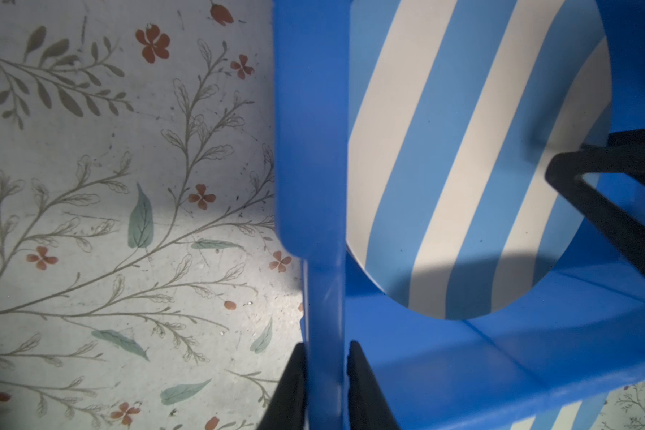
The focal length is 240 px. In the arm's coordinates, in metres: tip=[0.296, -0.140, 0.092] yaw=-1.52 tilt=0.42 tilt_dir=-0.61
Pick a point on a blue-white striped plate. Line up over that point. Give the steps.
Blue-white striped plate: at (481, 91)
Where the gripper would land: (324, 357)
Offset right in the image ≈ 0.100 m
Offset up in the image ≈ 0.109 m
Image right, in the arm's axes = (cos(yaw), sin(yaw)) = (cos(-1.52), sin(-1.52)) = (0.051, -0.999)
Image up, in the arm's axes = (-sin(yaw), cos(yaw)) = (0.999, 0.051)
Move = offset right · image right + offset up · image up = 0.100 · (0.051, -0.999) + 0.109 · (0.999, 0.051) = (0.114, -0.094) m
Goal = tip + move = (0.296, -0.140) + (0.114, -0.094) = (0.410, -0.234) m
Distance to move = √(0.114² + (-0.094)²) = 0.148 m
Lined up to begin with (within 0.02 m)? 0.148 ≥ 0.02, so no
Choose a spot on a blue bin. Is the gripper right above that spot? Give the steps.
Blue bin: at (582, 338)
Where the gripper would land: (324, 357)
Offset right in the image ≈ 0.150 m
Offset up in the image ≈ -0.019 m, ignoring height (the point only appears above the landing spot because of the viewpoint)
Image right, in the arm's axes = (cos(yaw), sin(yaw)) = (cos(-1.52), sin(-1.52)) = (0.051, -0.999)
Image up, in the arm's axes = (-sin(yaw), cos(yaw)) = (0.999, 0.051)
Move = offset right · image right + offset up · image up = 0.150 · (0.051, -0.999) + (-0.019) · (0.999, 0.051) = (-0.011, -0.151) m
Goal = tip + move = (0.296, -0.140) + (-0.011, -0.151) = (0.285, -0.291) m
Distance to move = √((-0.011)² + (-0.151)²) = 0.151 m
Lined up (within 0.02 m)? 0.151 ≥ 0.02, so no
